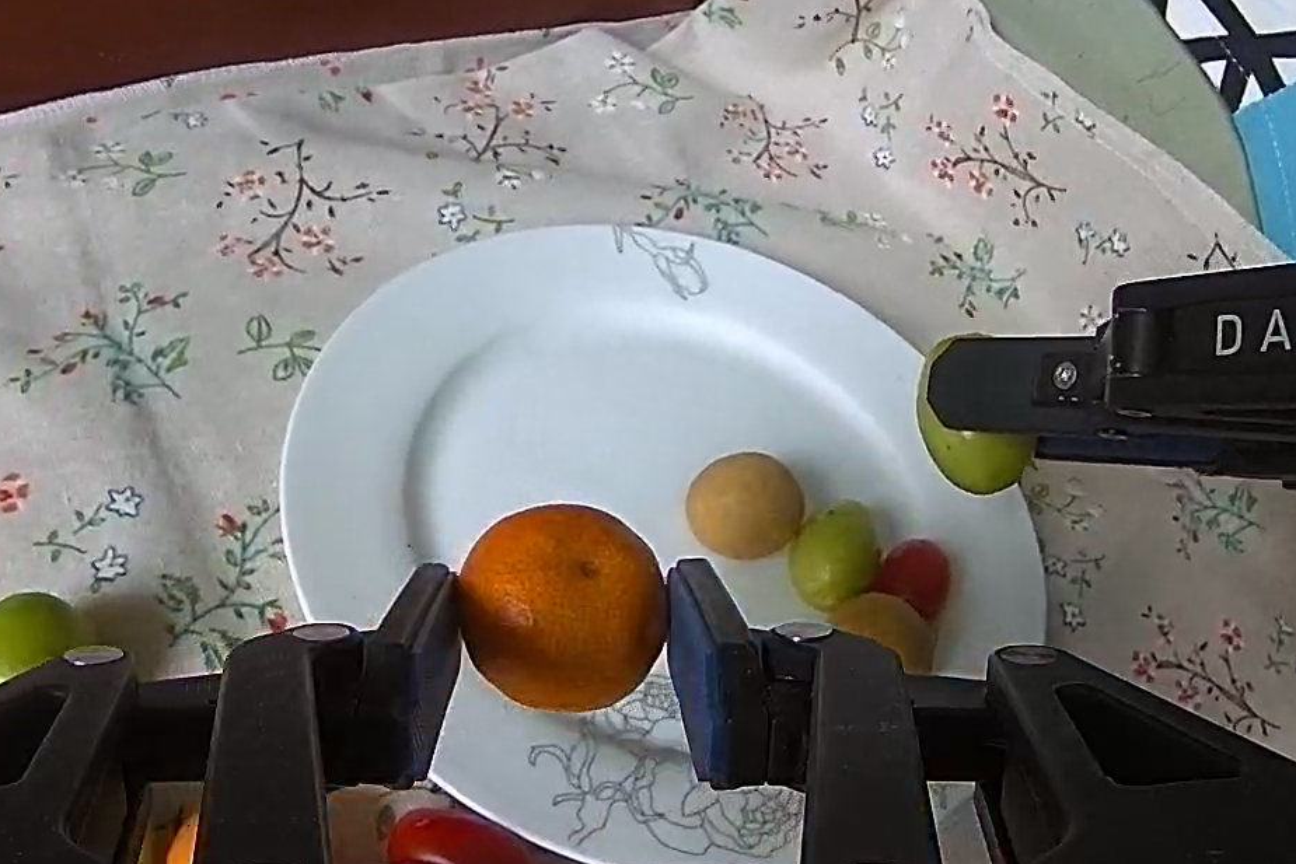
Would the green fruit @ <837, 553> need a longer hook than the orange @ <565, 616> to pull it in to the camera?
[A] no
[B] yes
[B]
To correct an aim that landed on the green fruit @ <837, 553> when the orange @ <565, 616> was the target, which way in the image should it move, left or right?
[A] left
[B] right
[A]
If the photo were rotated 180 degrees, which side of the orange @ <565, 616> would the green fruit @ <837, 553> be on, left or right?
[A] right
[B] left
[B]
